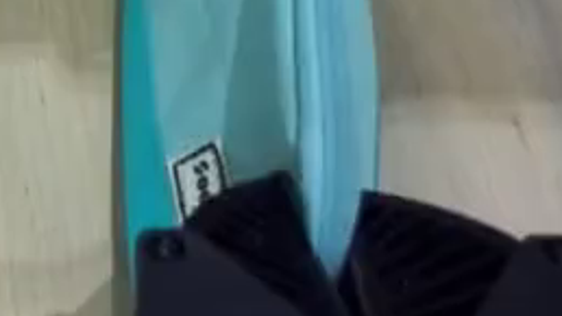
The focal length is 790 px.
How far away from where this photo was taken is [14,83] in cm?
27.6

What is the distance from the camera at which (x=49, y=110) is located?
27.6cm

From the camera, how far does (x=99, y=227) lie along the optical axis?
26.5 cm

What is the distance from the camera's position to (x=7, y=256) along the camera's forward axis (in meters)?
0.250

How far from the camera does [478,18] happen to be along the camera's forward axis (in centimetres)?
36.0

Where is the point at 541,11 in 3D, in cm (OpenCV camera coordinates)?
(11.0, -6.3, 37.2)

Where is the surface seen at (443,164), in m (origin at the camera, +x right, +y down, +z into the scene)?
(0.060, 0.002, 0.322)

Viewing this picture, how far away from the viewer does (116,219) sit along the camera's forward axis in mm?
268

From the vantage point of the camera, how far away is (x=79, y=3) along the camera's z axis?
11.74 inches

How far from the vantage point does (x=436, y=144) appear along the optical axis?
32.5cm

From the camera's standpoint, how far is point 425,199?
31.8 centimetres
